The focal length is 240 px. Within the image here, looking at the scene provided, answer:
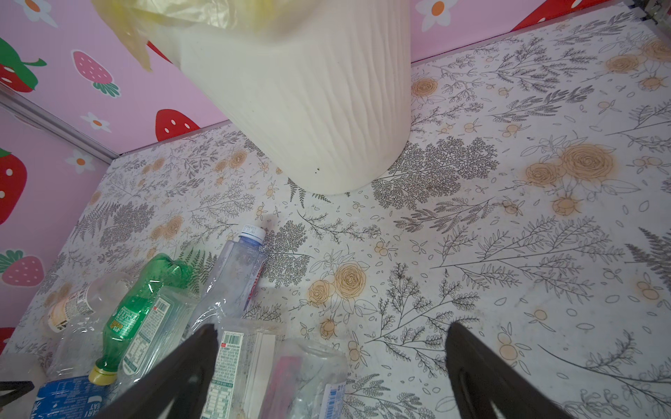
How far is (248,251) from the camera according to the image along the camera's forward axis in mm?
303

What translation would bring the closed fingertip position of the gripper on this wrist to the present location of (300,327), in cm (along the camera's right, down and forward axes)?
(-3.6, 8.6, 18.5)

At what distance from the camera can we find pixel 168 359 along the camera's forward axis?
7.3 centimetres

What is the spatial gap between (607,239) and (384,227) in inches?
7.94

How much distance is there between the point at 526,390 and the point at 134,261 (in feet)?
1.892

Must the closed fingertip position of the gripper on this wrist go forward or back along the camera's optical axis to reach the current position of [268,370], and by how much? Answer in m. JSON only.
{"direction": "forward", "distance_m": 0.135}

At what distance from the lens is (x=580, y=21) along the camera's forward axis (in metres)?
0.326

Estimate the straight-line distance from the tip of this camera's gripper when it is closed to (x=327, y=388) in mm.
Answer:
134

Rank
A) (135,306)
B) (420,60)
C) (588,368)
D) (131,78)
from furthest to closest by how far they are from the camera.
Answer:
(131,78) → (420,60) → (135,306) → (588,368)

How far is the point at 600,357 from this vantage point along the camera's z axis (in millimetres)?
184

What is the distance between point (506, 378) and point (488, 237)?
0.219 meters

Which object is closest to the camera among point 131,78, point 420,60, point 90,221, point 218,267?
point 218,267

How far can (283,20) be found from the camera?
0.141 metres

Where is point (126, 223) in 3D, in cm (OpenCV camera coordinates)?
(-44.6, 3.9, 51.1)

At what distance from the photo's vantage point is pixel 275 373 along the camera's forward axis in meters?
0.229

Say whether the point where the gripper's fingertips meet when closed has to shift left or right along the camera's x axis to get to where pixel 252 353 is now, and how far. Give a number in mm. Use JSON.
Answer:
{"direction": "left", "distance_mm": 77}

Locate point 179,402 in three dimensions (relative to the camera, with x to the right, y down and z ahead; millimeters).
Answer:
(-50, 61, 77)

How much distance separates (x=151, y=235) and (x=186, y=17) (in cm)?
45.9

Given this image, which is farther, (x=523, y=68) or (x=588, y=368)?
(x=523, y=68)

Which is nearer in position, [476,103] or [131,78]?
[476,103]

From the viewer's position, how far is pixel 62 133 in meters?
0.623

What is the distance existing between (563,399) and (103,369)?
0.495 m

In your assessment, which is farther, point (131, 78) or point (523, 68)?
point (131, 78)

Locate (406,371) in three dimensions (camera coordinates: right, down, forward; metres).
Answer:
(0.072, 0.149, 0.224)

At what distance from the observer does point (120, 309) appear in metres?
0.312

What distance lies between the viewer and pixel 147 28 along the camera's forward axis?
0.150m

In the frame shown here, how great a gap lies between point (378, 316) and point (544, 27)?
0.452 meters
